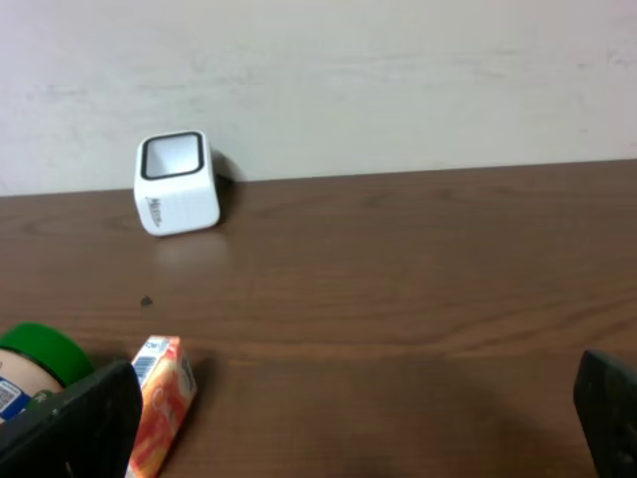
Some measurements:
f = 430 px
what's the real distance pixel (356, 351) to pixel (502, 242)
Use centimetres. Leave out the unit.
20
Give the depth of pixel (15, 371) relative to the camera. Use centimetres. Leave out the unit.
26
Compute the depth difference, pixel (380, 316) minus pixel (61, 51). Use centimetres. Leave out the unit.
-20
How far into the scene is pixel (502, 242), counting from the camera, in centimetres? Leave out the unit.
41
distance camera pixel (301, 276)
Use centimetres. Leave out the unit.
41
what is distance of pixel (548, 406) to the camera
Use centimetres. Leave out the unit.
26
